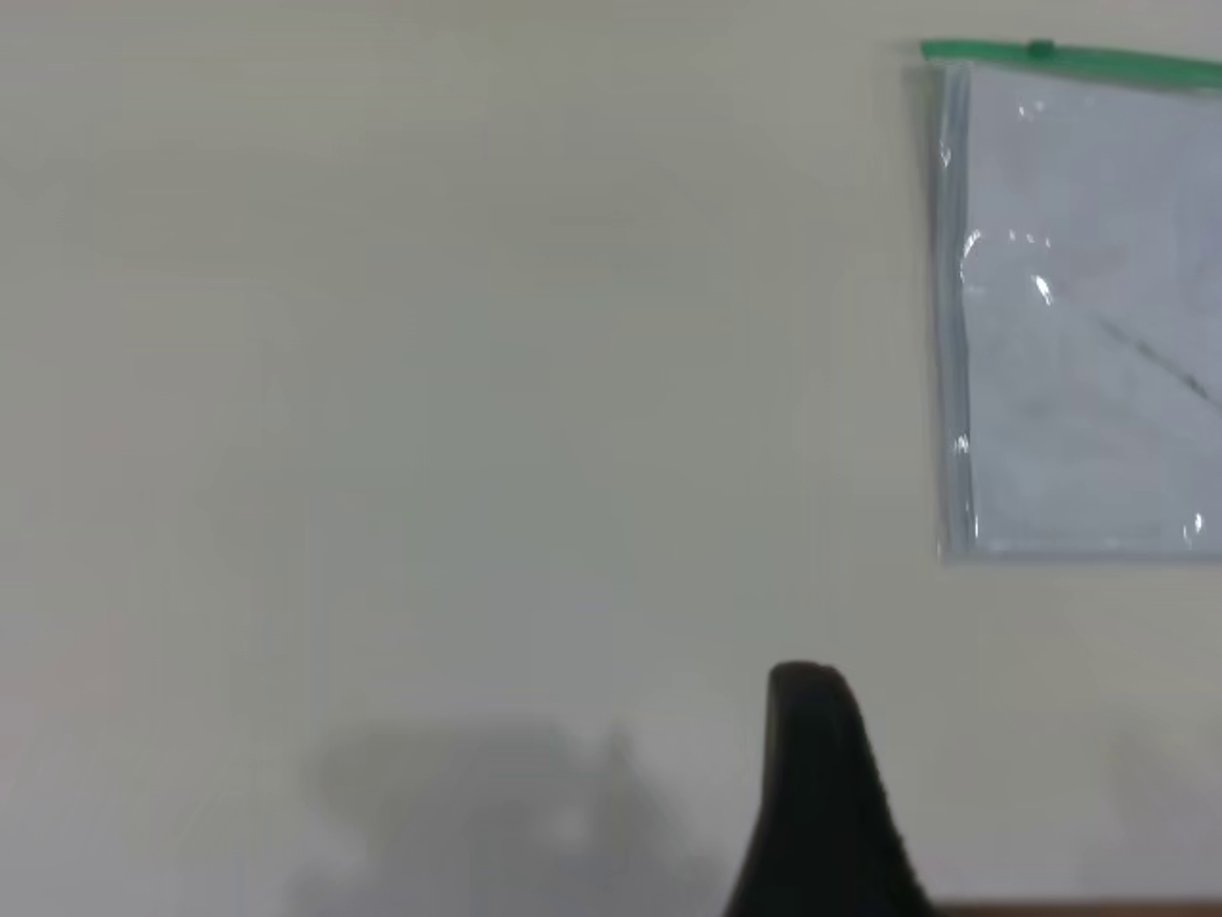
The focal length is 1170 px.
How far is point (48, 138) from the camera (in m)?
0.518
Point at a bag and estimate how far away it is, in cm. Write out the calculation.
Pixel: (1089, 323)
Edge pixels: (1072, 48), (1072, 558)
Size in pixels = 558 − 48 = 510 px
True size ≈ 24.5 cm
Distance = focal length × true size ÷ size in pixels = 1170 × 24.5 ÷ 510 = 56.2 cm
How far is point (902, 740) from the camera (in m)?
0.487
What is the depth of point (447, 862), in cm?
46.4
